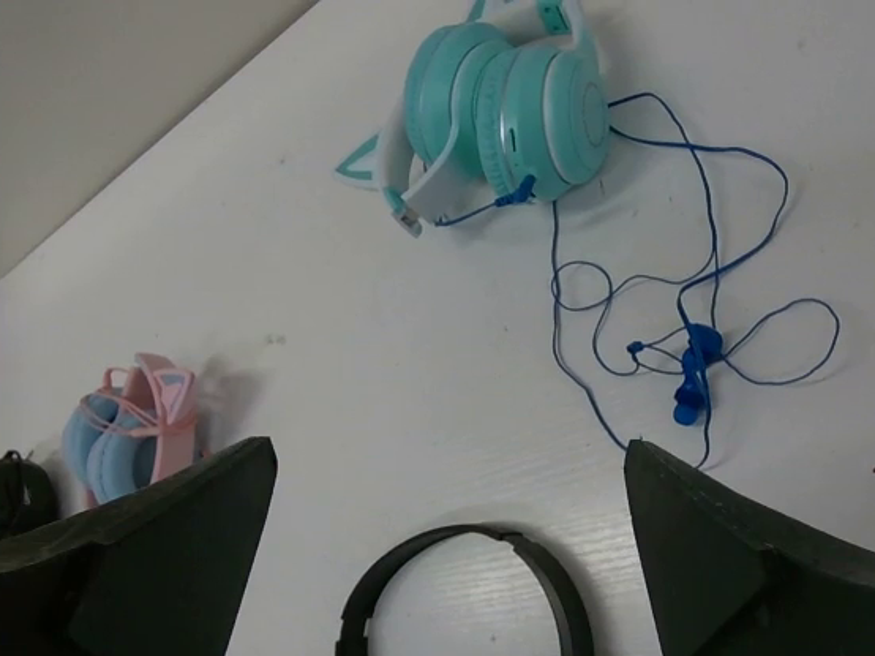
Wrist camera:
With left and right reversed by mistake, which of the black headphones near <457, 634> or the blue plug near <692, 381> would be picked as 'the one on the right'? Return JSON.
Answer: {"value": "the black headphones"}
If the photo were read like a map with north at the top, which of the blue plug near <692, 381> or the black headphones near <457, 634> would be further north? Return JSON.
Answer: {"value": "the blue plug"}
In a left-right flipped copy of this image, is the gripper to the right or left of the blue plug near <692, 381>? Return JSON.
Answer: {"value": "right"}
